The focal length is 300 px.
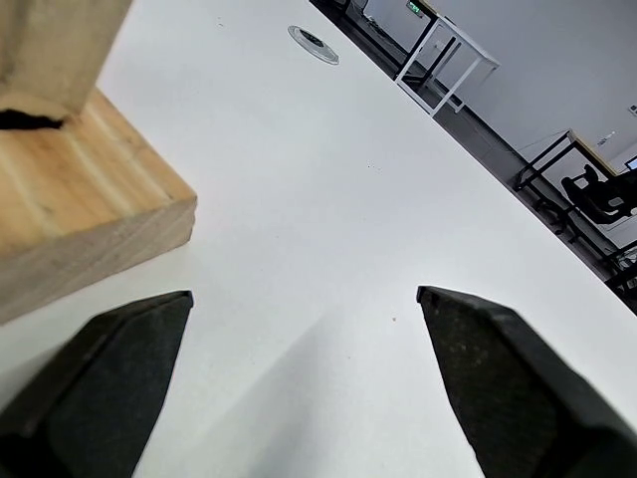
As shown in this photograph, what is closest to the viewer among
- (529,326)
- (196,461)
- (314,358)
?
(529,326)

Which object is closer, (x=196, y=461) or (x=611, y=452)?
(x=611, y=452)

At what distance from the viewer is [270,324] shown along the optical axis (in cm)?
12.7

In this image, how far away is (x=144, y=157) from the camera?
10.8 cm

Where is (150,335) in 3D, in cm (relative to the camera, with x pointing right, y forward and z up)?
(-4.0, 7.4, -1.8)

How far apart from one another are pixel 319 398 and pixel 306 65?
305mm

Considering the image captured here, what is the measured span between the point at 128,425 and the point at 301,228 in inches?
4.73

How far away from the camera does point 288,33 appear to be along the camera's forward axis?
0.324m

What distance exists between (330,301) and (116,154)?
0.343 feet

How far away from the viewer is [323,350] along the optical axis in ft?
0.433

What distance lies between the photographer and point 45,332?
0.090 meters

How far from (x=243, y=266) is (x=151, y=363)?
6.6 centimetres

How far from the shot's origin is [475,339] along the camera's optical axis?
0.231 feet

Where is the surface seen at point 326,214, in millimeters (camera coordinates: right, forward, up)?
(7, 185, 30)

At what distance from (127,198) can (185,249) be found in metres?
0.036

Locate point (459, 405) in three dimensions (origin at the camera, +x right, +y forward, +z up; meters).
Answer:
(0.037, 0.077, -0.036)

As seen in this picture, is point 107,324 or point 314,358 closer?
point 107,324

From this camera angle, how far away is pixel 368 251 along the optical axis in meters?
0.184

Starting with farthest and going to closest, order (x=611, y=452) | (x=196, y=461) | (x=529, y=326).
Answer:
(x=196, y=461), (x=529, y=326), (x=611, y=452)

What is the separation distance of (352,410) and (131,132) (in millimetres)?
137

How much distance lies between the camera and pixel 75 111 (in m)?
0.096

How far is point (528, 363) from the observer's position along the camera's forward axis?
5.6 cm
